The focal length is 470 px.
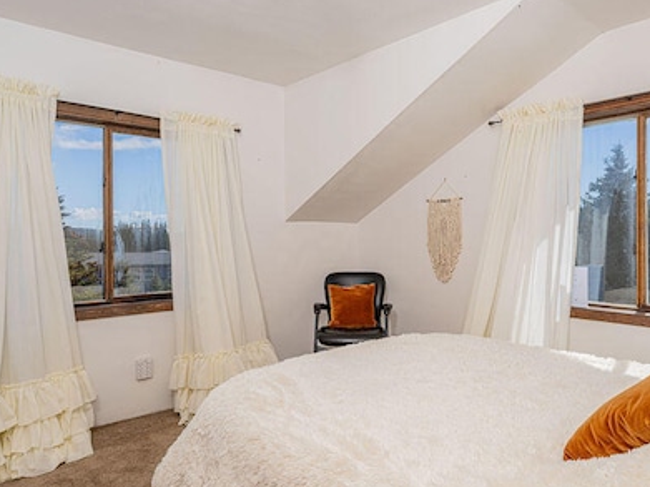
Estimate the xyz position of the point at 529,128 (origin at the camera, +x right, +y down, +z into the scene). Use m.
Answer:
(1.41, -0.78, 3.09)

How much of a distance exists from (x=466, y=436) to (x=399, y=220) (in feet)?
9.34

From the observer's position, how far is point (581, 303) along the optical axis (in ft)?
9.89

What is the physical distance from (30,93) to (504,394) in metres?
3.00

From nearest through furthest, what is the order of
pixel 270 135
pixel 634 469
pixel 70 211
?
pixel 634 469
pixel 70 211
pixel 270 135

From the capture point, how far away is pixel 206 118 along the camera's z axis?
11.6 ft

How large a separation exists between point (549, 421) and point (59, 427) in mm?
2608

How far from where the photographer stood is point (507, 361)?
6.61ft

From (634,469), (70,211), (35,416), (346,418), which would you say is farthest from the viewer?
(70,211)

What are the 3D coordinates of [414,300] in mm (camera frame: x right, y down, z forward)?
(787, 484, 3973)

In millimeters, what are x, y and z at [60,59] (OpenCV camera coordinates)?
(-1620, -1147, 3054)

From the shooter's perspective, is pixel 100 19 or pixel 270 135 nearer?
pixel 100 19

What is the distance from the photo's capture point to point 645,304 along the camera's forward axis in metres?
2.72

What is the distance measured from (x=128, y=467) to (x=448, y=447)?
2.03 m

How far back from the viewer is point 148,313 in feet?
11.2

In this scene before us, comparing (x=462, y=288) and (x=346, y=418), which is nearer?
(x=346, y=418)

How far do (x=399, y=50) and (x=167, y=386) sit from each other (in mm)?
2851

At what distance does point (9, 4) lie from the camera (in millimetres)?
2689

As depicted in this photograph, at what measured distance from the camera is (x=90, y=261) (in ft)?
10.7

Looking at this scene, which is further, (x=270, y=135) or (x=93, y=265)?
(x=270, y=135)

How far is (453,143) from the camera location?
3.61 m

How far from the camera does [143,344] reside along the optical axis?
3.40m

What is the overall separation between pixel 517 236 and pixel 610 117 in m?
0.96
